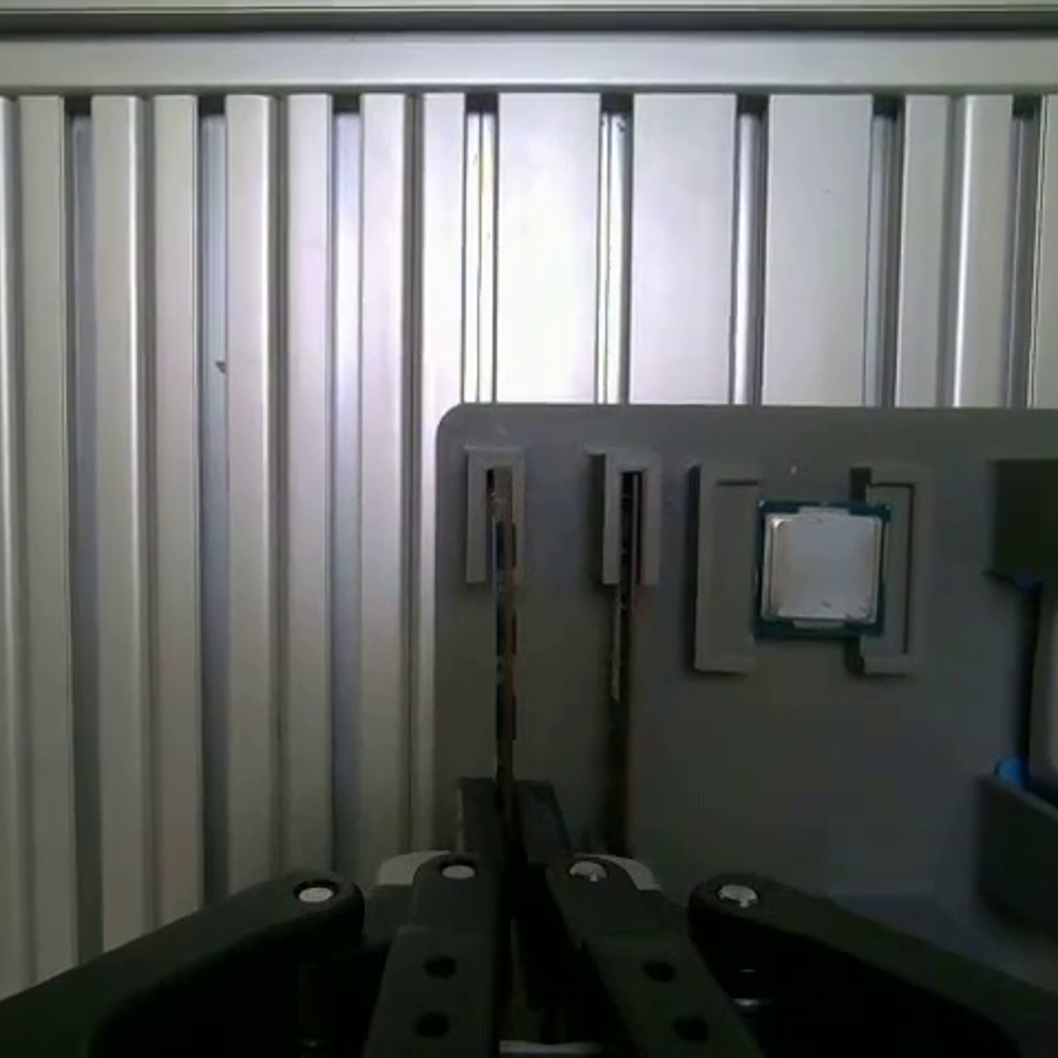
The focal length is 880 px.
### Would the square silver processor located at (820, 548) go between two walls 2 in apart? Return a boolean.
True

